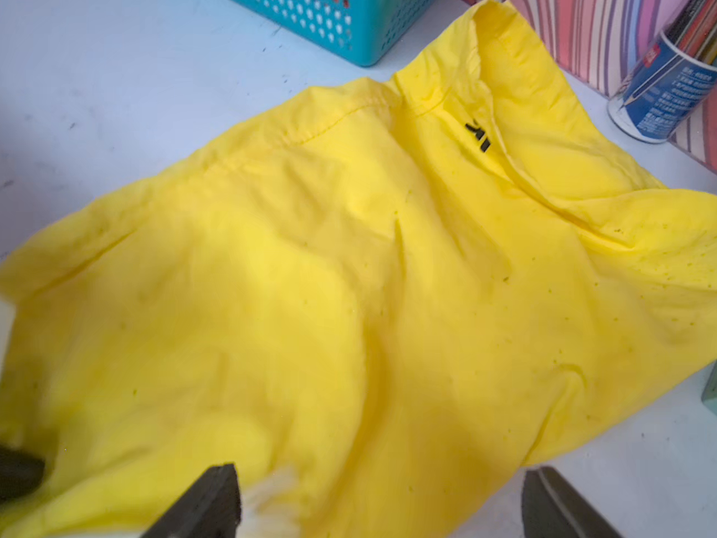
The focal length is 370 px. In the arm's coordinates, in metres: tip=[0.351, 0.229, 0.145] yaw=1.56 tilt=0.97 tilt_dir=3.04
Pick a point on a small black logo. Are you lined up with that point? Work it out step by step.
Small black logo: pixel (478, 135)
Going straight down, the gripper lands at: (363, 493)
Error right in the image ≈ 0.080 m
Error up in the image ≈ 0.241 m
Image right, in the arm's axes = (cos(yaw), sin(yaw)) = (cos(1.56), sin(1.56)) = (0.011, 1.000)
Image up, in the arm's axes = (-sin(yaw), cos(yaw)) = (-1.000, 0.011)
Move = error right * image right + error up * image up = 0.080 * (0.011, 1.000) + 0.241 * (-1.000, 0.011) = (-0.240, 0.083) m
Target = tip + move = (0.351, 0.229) + (-0.240, 0.083) = (0.111, 0.312) m
Length of the move = sqrt((-0.240)^2 + 0.083^2) = 0.254 m
Lined up (within 0.02 m)? 0.254 >= 0.02, so no
